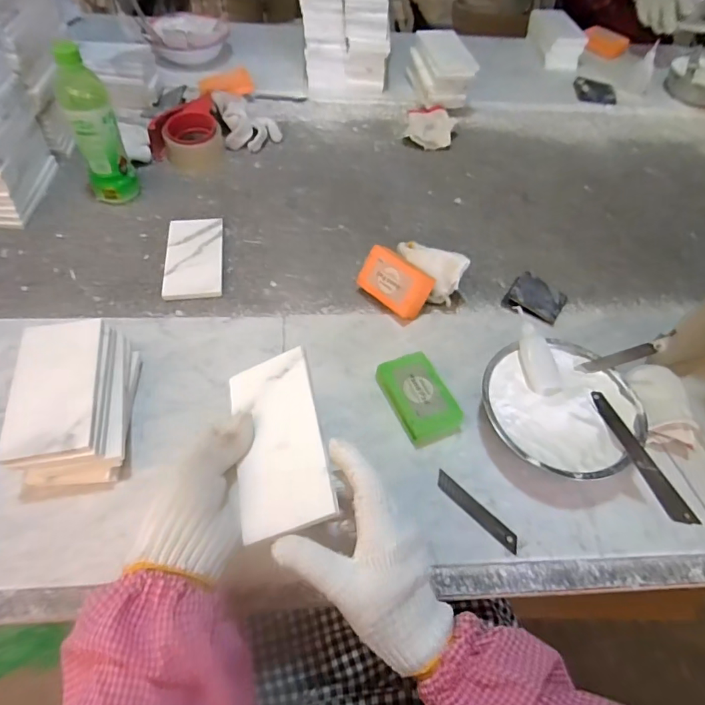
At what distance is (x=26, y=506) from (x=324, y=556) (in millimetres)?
315

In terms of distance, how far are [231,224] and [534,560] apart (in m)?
0.595

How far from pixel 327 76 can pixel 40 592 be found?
3.123 feet

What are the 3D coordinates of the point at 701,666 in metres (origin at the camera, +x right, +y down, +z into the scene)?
(0.899, 0.810, 1.223)

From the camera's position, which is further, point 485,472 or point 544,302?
point 544,302

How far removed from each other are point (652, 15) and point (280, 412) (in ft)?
4.443

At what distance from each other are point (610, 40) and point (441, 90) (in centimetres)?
62.6

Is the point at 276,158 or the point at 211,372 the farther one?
the point at 276,158

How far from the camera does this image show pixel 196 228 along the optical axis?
696 mm

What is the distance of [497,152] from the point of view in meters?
0.899

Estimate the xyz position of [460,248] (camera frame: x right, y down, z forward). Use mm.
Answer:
(165, -159, 728)

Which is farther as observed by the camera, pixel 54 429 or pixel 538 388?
pixel 538 388

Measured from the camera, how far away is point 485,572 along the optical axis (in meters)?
0.455

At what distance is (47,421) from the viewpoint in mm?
427

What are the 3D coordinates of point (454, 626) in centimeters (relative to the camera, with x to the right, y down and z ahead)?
(7.3, 19.4, 33.7)

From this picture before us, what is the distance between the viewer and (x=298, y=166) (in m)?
0.827

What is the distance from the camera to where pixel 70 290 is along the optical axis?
24.63 inches

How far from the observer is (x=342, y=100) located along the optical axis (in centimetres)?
96.6

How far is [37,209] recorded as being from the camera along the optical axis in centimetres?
71.7

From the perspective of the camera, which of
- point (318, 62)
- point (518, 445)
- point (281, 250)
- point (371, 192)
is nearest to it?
point (518, 445)

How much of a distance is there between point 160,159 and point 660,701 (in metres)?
1.720

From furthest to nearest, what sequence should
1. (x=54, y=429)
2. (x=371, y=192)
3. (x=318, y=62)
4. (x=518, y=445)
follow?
(x=318, y=62)
(x=371, y=192)
(x=518, y=445)
(x=54, y=429)

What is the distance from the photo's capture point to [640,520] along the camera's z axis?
1.585 feet
